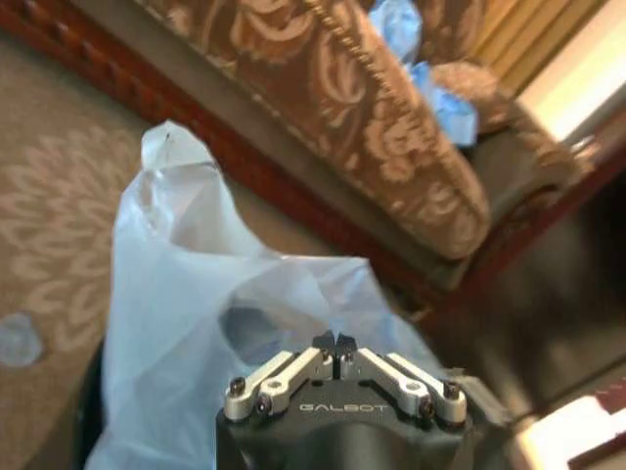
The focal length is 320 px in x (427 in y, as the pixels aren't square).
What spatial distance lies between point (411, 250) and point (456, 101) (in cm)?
40.2

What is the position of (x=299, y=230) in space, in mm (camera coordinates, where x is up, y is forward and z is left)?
(16, 1003, 53)

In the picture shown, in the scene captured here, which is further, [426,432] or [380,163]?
[380,163]

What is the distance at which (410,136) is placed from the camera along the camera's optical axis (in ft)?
2.497

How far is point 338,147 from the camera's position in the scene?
70.0 cm

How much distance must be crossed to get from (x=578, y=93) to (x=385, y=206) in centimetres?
221.5

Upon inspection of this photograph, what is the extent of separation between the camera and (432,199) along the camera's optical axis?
2.905 ft

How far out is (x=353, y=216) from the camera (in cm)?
97.1

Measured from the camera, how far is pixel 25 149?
527mm

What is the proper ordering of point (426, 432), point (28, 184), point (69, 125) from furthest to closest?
point (69, 125), point (28, 184), point (426, 432)

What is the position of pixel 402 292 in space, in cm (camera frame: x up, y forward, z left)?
(-15.7, 121.6, -32.9)

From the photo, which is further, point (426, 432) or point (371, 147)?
point (371, 147)

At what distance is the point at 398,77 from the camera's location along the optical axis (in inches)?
28.34

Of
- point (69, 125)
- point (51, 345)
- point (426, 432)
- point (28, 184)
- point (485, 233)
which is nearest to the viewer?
point (426, 432)

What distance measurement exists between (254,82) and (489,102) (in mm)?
941

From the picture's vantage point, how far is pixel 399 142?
2.478 ft

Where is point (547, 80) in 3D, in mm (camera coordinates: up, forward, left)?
(889, 2397, -1751)

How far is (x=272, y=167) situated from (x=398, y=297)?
2.197 ft

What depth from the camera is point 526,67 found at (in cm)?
258.8

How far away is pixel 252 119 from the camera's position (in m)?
0.719

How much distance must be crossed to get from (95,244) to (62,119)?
0.710 ft

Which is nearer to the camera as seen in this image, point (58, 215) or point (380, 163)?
point (58, 215)

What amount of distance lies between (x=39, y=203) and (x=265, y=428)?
58.1cm
